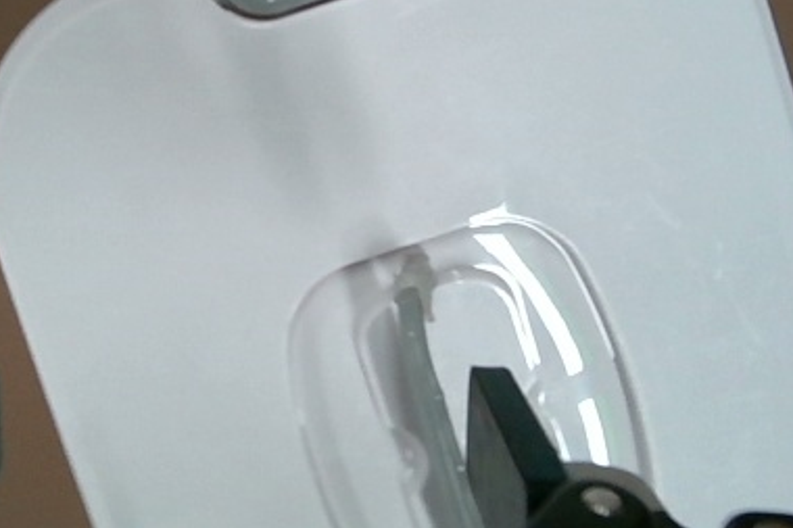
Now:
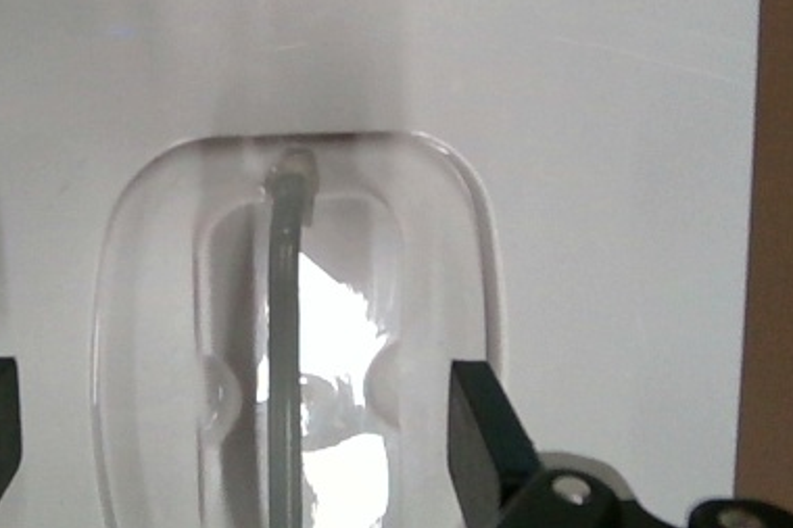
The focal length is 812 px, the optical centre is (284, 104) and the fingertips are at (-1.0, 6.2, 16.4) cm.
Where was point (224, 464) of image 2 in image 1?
[428, 506]
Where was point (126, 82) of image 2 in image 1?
[271, 243]
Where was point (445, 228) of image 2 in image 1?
[553, 282]
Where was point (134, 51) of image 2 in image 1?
[271, 219]
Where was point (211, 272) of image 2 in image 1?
[374, 364]
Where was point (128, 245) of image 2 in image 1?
[307, 358]
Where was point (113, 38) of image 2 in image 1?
[253, 214]
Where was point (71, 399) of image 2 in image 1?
[298, 481]
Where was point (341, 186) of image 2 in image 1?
[457, 274]
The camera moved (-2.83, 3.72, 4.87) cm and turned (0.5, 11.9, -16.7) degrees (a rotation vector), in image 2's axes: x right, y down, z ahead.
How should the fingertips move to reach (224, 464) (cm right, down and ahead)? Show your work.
Same point in image 1: (428, 506)
Lens distortion: small
Without the rotation = (428, 506) rotated by (-0.5, -11.9, 16.7) degrees = (138, 515)
Disparity in x = 138 - 224 = -86 px
Pixels from centre = 138 - 284 = -146 px
Depth = (focal length * move right - pixels from centre * move ahead) / disparity = (812 * (-2.83) - (-146) * 4.87) / (-86) = (-2297.96 - (-711.02)) / (-86) = -1586.94 / (-86) = 18.5 cm
Right of the camera = (x - centre x) * depth / focal length = (224 - 284) * 18.5 / 812 = -1.4 cm
Down from the camera = (y - centre y) * depth / focal length = (464 - 104) * 18.5 / 812 = 8.2 cm
From the fingertips = (right, down, depth) - fingertips = (-1.4, 8.2, 18.5) - (-1.0, 6.2, 16.4) = (-0.4, 2.0, 2.1) cm
Between the fingers? no
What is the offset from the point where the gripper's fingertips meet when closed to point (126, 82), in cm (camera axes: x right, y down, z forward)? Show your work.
Same point in image 1: (271, 243)
Lens distortion: small
Without the rotation = (271, 243) rotated by (-0.5, -11.9, 16.7) degrees = (59, 220)
Disparity in y = 220 - 82 = 138 px
Pixels from centre = 220 - 104 = 116 px
Depth = (focal length * move down - pixels from centre * move ahead) / disparity = (812 * 3.72 - 116 * 4.87) / 138 = (3020.64 - 564.92) / 138 = 2455.72 / 138 = 17.8 cm
Right of the camera = (x - centre x) * depth / focal length = (126 - 284) * 17.8 / 812 = -3.5 cm
Down from the camera = (y - centre y) * depth / focal length = (82 - 104) * 17.8 / 812 = -0.5 cm
From the fingertips = (right, down, depth) - fingertips = (-3.5, -0.5, 17.8) - (-1.0, 6.2, 16.4) = (-2.5, -6.7, 1.4) cm
Between the fingers? no
